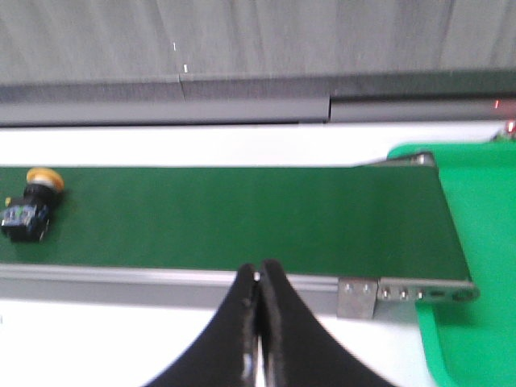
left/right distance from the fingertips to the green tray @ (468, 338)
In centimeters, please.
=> 19.0 cm to the right
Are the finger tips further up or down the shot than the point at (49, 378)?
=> up
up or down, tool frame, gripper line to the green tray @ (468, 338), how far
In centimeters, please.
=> 18.9 cm down
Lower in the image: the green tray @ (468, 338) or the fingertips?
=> the green tray @ (468, 338)
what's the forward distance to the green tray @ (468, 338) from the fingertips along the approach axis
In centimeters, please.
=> ~19.6 cm
